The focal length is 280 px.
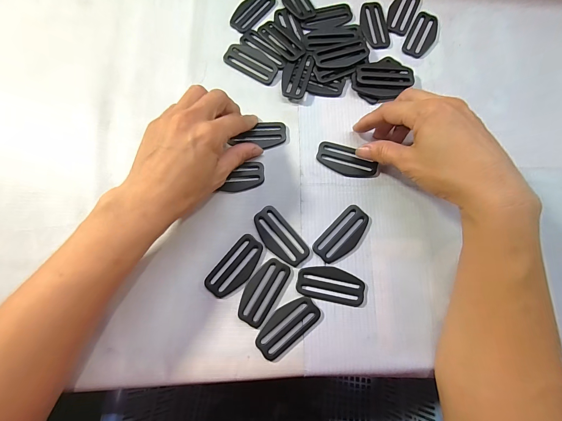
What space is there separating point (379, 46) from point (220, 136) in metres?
0.22

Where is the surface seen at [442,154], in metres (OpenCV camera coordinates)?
(0.113, -0.039, 0.199)

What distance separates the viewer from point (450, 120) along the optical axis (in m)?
0.20

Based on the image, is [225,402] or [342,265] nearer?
[342,265]

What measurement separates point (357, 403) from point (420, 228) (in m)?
0.27

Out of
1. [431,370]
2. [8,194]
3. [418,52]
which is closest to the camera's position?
[431,370]

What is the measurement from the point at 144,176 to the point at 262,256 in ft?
0.38

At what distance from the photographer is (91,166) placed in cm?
28.1

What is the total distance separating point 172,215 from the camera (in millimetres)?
216

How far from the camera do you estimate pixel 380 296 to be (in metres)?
0.25

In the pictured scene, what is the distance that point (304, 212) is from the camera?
0.884ft

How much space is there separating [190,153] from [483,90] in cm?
30.6

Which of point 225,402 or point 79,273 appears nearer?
point 79,273

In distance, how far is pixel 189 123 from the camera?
213 mm

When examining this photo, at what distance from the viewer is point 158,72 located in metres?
0.31

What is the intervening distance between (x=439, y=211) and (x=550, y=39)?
24.9cm

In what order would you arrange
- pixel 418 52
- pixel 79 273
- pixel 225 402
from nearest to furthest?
pixel 79 273
pixel 418 52
pixel 225 402

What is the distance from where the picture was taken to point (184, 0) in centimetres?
32.8

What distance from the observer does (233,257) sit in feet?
0.84

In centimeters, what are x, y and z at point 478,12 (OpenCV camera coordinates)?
(22.6, -22.7, 32.7)

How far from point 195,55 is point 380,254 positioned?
284mm

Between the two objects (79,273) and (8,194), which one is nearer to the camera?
(79,273)

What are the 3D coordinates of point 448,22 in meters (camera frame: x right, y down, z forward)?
(0.188, -0.212, 0.320)
